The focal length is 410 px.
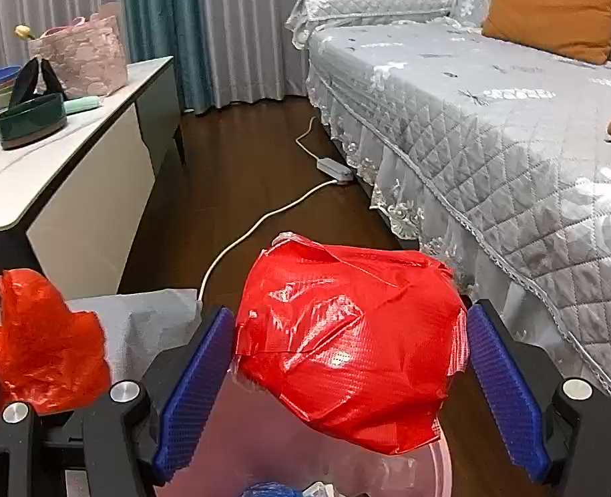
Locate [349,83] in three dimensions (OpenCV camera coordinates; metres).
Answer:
(0.105, -0.411, 0.961)

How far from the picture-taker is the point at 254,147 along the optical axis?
62.67 inches

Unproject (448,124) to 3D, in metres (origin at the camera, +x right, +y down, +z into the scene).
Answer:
(0.193, -0.167, 0.515)

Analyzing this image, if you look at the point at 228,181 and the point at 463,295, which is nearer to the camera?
the point at 463,295

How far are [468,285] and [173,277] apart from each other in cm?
65.9

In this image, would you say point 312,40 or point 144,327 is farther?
point 312,40

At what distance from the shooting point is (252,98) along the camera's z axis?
211.6cm

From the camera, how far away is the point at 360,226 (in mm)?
1038

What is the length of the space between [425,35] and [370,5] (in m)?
0.465

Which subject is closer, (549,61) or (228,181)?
(549,61)

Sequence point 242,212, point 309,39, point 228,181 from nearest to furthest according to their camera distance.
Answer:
point 242,212, point 228,181, point 309,39

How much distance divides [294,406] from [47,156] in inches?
22.33

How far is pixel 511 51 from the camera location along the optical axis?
2.826 feet

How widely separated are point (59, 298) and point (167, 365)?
0.136 meters

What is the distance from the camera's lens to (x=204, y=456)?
37.1 centimetres

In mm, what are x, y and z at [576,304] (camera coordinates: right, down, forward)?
(241, 56, 309)

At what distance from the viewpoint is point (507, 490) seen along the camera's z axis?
1.455 feet

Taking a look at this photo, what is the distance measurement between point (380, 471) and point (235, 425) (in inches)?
6.49

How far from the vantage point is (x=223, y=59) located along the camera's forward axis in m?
1.967

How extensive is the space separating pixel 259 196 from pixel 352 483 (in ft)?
3.036

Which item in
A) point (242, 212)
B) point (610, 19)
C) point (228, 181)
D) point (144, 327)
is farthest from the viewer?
point (228, 181)

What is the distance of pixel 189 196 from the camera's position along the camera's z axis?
4.182ft

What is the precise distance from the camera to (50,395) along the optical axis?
0.166 metres
